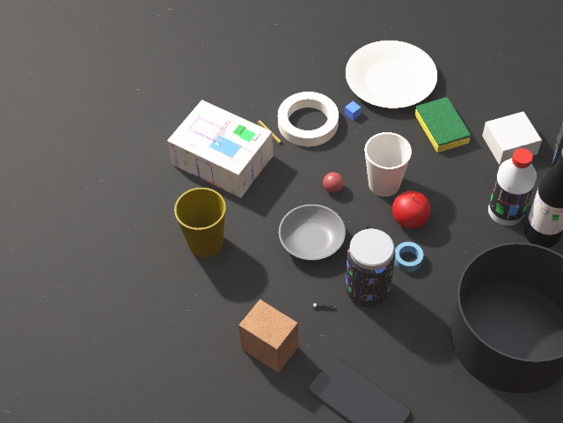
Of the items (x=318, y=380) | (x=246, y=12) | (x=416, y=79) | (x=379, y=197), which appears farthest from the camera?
(x=246, y=12)

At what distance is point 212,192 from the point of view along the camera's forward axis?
1521 mm

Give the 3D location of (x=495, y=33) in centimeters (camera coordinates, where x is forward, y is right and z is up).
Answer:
(185.1, 42.3, 35.0)

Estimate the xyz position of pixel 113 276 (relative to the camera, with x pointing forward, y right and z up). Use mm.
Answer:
(1551, -279, -107)

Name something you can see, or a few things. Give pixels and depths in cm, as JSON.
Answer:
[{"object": "box", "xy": [221, 148], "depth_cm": 161.3}]

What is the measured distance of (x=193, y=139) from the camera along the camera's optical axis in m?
1.626

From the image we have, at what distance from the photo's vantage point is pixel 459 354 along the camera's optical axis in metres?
1.438

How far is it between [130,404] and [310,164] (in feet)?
1.748

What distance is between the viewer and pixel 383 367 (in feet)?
4.744

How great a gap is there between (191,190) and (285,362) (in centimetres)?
31.5

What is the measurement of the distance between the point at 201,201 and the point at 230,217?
87 millimetres

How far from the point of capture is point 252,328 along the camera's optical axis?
4.595 ft

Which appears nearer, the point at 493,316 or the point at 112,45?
the point at 493,316

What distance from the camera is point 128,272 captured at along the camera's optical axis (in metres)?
1.555

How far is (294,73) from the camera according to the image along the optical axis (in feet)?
5.913

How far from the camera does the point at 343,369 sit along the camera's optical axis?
4.714 feet

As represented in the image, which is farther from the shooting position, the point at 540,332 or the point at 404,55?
the point at 404,55

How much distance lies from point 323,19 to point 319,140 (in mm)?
322
